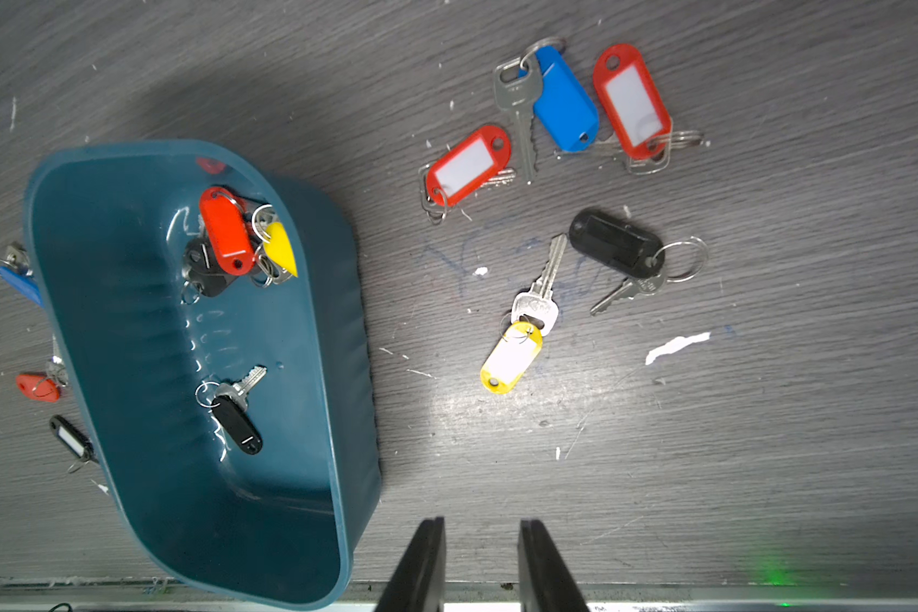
Centering the claw on the black-tagged key @ (607, 238) means moving it 57 mm right and 43 mm up.
Looking down the gripper's axis, the fingertips are behind the yellow tag @ (520, 345) by 121 mm.
Centering the tool tip on the yellow tag @ (520, 345) calls for a sideways translation of 14 mm right.
Along the camera's viewing axis, the black-tagged key @ (607, 238) is 186 mm out.
